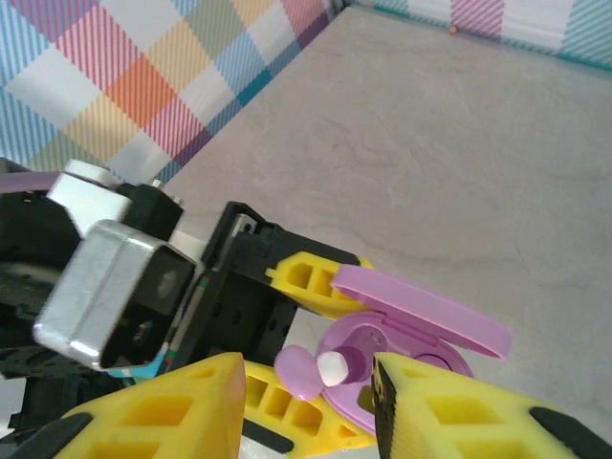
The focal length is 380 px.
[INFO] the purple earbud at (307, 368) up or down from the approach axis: Down.
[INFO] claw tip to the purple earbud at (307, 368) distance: 46 mm.
